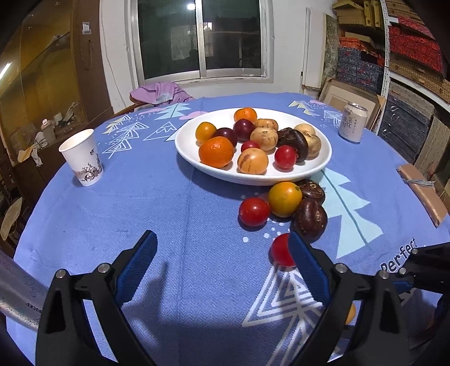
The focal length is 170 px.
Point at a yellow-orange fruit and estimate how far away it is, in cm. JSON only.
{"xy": [285, 199], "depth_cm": 16.4}
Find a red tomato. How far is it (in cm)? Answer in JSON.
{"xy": [280, 250], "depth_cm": 13.1}
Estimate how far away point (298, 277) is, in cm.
13.0
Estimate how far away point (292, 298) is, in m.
0.116
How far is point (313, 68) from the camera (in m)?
1.138
